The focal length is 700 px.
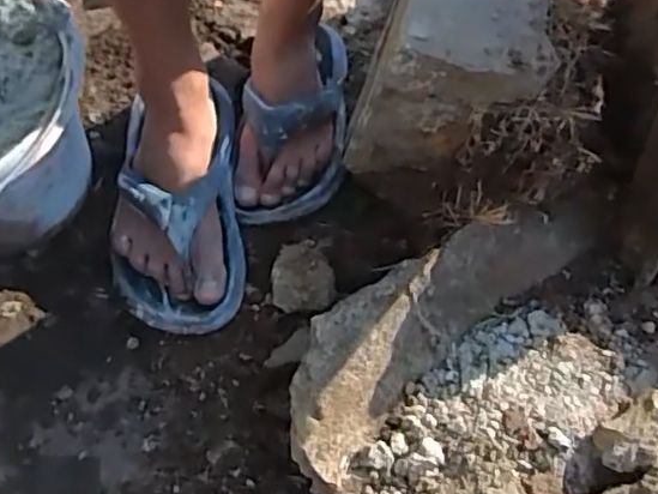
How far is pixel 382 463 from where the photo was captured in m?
0.473

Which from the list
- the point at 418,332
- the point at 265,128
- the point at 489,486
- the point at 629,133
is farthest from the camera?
the point at 265,128

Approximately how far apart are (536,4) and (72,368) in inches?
18.72

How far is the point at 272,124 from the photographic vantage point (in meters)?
0.665

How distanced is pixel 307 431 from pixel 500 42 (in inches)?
12.18

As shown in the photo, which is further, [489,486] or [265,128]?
[265,128]

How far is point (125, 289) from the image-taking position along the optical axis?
23.42 inches

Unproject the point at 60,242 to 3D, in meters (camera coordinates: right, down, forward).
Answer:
(-0.253, -0.004, 0.654)

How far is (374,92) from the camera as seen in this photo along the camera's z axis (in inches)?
21.42

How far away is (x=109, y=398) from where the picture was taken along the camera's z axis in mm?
573

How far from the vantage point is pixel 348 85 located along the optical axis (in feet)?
2.529

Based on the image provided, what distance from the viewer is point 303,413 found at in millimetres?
465

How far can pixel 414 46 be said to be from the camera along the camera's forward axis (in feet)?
1.682

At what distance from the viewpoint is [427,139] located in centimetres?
56.8

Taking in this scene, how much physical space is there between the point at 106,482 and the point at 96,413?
0.196ft

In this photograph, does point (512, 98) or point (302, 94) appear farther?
point (302, 94)

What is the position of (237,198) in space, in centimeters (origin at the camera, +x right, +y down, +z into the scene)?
(-8.6, -4.6, 66.4)

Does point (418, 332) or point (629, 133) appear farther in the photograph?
point (629, 133)

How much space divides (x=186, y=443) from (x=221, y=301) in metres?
0.121

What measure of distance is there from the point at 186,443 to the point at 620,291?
37.2 cm

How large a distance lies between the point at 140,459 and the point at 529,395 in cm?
30.1

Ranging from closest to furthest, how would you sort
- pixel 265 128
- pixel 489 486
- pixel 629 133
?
pixel 489 486, pixel 629 133, pixel 265 128

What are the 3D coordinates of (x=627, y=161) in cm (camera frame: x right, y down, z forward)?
(23.5, -6.7, 56.7)
